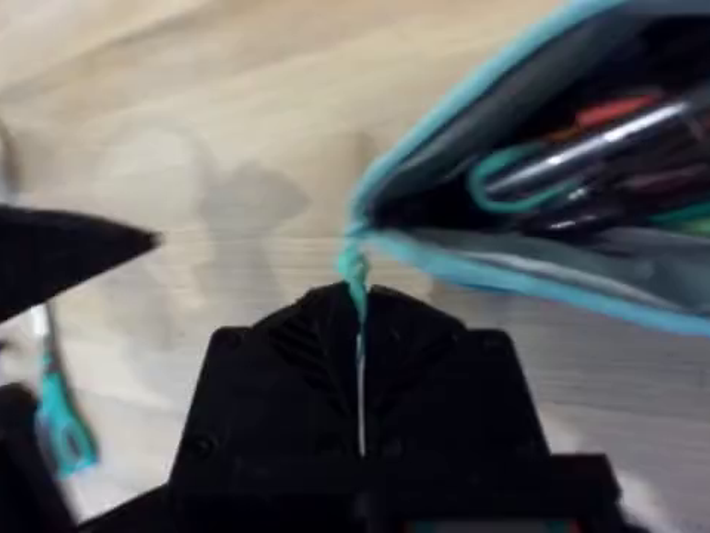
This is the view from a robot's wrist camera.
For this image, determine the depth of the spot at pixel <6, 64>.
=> 18.2 inches.
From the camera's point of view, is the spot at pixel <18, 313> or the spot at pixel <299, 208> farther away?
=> The spot at pixel <299, 208>.
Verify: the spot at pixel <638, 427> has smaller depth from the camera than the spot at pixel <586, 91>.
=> No.
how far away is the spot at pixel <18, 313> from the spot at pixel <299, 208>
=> 5.9 inches.
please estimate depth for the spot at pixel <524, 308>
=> 9.9 inches.
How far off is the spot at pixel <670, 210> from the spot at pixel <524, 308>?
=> 3.0 inches.
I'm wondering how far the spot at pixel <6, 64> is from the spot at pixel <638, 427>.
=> 21.1 inches.
